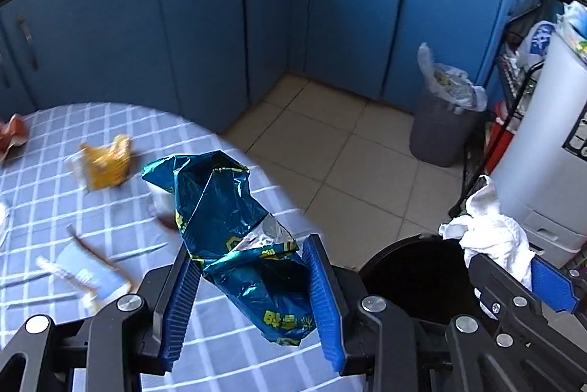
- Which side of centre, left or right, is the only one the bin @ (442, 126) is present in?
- right
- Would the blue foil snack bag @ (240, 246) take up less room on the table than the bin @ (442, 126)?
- yes
